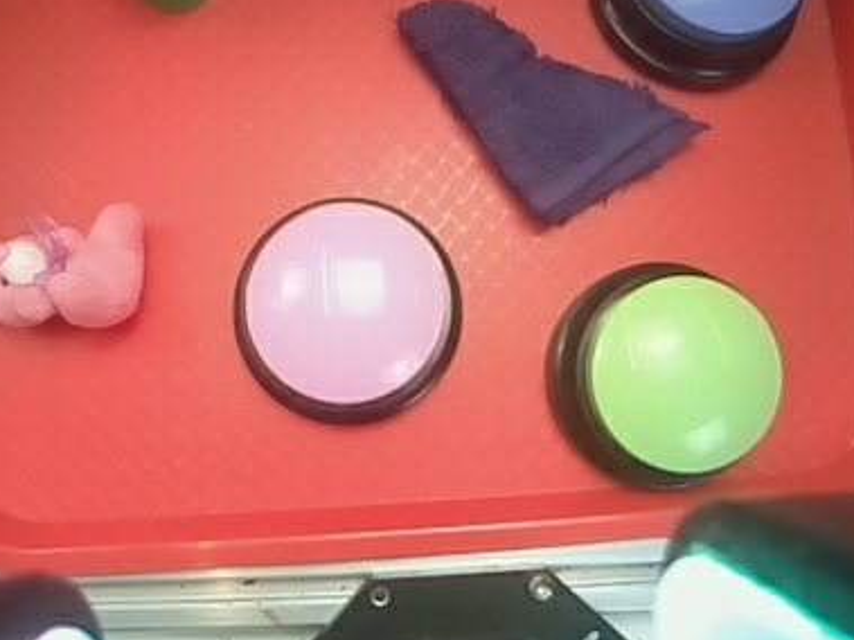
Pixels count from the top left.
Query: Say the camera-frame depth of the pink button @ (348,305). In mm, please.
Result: 261 millimeters.
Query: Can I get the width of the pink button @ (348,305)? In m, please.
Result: 0.076 meters wide.
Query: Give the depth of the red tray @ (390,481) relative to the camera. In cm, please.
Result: It's 28.3 centimeters away.
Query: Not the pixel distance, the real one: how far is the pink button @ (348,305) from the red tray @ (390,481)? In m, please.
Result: That's roughly 0.070 meters.
